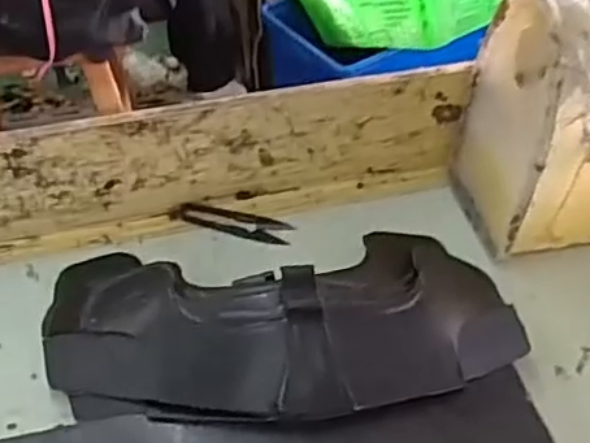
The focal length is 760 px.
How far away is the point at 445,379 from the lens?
0.506m

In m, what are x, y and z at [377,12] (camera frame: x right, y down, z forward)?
(0.140, -0.359, 1.327)

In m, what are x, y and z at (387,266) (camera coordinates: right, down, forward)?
(0.067, 0.033, 0.562)

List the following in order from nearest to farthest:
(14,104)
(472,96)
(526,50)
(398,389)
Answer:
(398,389) → (526,50) → (472,96) → (14,104)

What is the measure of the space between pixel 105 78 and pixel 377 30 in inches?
19.31

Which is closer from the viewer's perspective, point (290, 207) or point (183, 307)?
point (183, 307)

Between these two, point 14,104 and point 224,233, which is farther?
point 14,104

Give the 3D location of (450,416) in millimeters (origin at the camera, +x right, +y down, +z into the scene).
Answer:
(97, 123, 490)

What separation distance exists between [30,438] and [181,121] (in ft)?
0.861

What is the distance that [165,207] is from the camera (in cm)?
66.6

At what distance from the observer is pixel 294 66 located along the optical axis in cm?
141.7

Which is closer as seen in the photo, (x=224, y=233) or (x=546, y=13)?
(x=546, y=13)

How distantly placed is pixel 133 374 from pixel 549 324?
0.311 m

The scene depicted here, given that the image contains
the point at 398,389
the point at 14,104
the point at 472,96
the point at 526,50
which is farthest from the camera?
the point at 14,104

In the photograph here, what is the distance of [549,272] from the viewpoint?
625 millimetres

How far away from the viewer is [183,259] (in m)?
0.631

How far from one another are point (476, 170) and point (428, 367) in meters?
0.208

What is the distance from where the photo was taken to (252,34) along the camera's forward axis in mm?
1863

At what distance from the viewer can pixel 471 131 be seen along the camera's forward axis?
0.650 metres

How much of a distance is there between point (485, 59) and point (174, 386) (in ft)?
1.127

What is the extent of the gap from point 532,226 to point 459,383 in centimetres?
15.7

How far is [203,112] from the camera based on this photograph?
1.972ft

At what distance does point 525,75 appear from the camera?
55.9 cm
